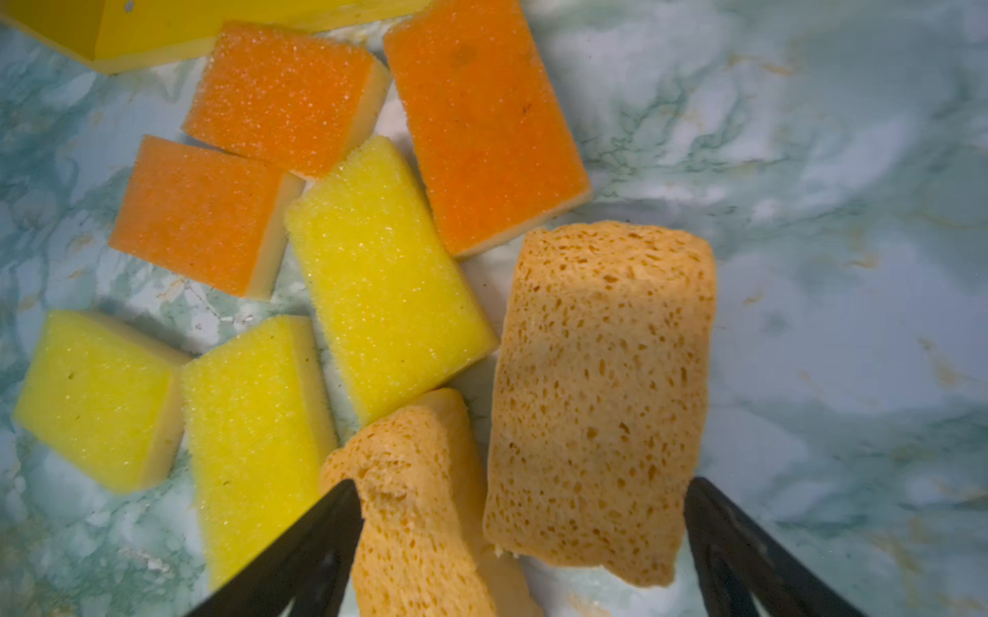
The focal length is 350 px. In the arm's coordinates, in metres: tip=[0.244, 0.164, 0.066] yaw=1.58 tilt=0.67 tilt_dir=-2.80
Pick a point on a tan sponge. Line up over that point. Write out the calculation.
Tan sponge: at (598, 418)
Going straight down, the gripper lands at: (528, 474)
Gap right in the image ≈ 0.024 m
Gap up in the image ≈ 0.019 m
Image right, in the arm's axes = (cos(yaw), sin(yaw)) = (cos(1.58), sin(1.58)) = (-0.009, 1.000)
Image up, in the arm's axes = (-sin(yaw), cos(yaw)) = (-1.000, -0.009)
Move = gap right × image right + gap up × image up = 0.024 × (-0.009, 1.000) + 0.019 × (-1.000, -0.009) = (-0.019, 0.024) m
New position = tip + move = (0.244, 0.164) + (-0.019, 0.024) = (0.225, 0.188) m
Length of the move = √((-0.019)² + 0.024²) = 0.031 m
Lined up before the move (within 0.02 m)? 0.031 ≥ 0.02, so no
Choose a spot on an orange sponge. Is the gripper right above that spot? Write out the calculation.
Orange sponge: at (289, 97)
Going straight down, the gripper lands at: (528, 474)
Gap right in the image ≈ -0.137 m
Gap up in the image ≈ 0.170 m
Image right, in the arm's axes = (cos(yaw), sin(yaw)) = (cos(1.58), sin(1.58)) = (-0.009, 1.000)
Image up, in the arm's axes = (-sin(yaw), cos(yaw)) = (-1.000, -0.009)
Move = gap right × image right + gap up × image up = -0.137 × (-0.009, 1.000) + 0.170 × (-1.000, -0.009) = (-0.169, -0.139) m
New position = tip + move = (0.244, 0.164) + (-0.169, -0.139) = (0.075, 0.025) m
Length of the move = √((-0.169)² + (-0.139)²) = 0.219 m
Lined up (within 0.02 m)? 0.219 ≥ 0.02, so no
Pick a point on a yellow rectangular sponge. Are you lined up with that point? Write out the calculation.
Yellow rectangular sponge: at (101, 399)
Going straight down, the gripper lands at: (528, 474)
Gap right in the image ≈ -0.256 m
Gap up in the image ≈ 0.013 m
Image right, in the arm's axes = (cos(yaw), sin(yaw)) = (cos(1.58), sin(1.58)) = (-0.009, 1.000)
Image up, in the arm's axes = (-sin(yaw), cos(yaw)) = (-1.000, -0.009)
Move = gap right × image right + gap up × image up = -0.256 × (-0.009, 1.000) + 0.013 × (-1.000, -0.009) = (-0.011, -0.256) m
New position = tip + move = (0.244, 0.164) + (-0.011, -0.256) = (0.233, -0.092) m
Length of the move = √((-0.011)² + (-0.256)²) = 0.256 m
Lined up (within 0.02 m)? 0.256 ≥ 0.02, so no
